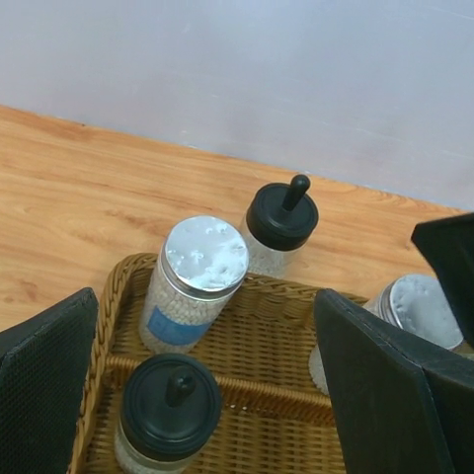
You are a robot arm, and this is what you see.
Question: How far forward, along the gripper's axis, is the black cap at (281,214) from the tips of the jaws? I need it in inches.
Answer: 7.1in

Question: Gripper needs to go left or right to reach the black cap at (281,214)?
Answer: right

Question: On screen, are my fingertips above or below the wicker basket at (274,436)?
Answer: above

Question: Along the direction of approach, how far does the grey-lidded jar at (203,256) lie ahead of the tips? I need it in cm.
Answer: 8.7cm

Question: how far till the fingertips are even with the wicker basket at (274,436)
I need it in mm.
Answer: 26mm

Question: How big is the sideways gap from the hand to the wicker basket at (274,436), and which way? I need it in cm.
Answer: right by 5.6cm

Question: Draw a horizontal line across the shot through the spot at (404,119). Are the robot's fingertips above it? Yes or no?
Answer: no

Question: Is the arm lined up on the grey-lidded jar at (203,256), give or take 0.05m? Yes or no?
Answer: no

